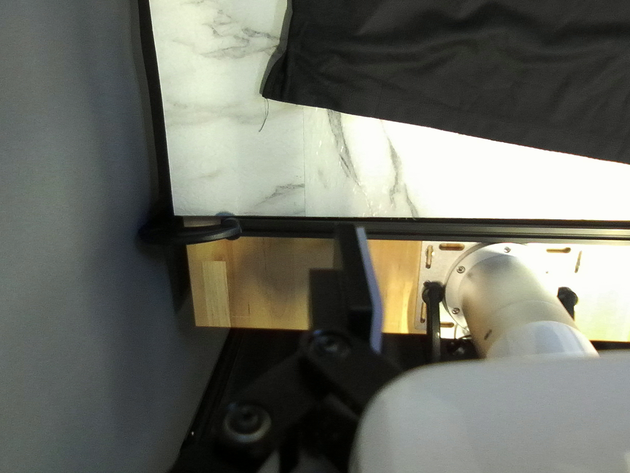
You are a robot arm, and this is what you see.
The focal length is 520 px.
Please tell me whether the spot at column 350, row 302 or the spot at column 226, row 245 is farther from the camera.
the spot at column 226, row 245
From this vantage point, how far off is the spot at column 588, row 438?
~0.071 meters
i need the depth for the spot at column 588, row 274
~0.626 meters
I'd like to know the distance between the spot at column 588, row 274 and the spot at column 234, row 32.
~0.476 meters
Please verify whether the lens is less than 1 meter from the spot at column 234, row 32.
yes
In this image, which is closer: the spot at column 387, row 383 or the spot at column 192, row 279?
the spot at column 387, row 383
